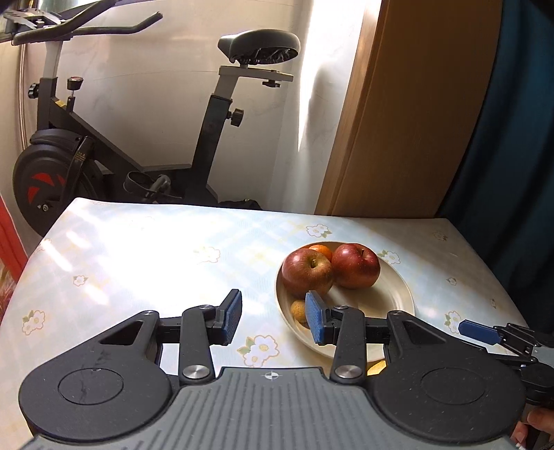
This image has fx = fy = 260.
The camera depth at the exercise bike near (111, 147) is 662 millimetres.
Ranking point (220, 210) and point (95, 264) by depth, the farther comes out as point (220, 210).
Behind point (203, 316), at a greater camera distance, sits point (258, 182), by 1049 millimetres.
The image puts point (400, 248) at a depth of 455 millimetres.
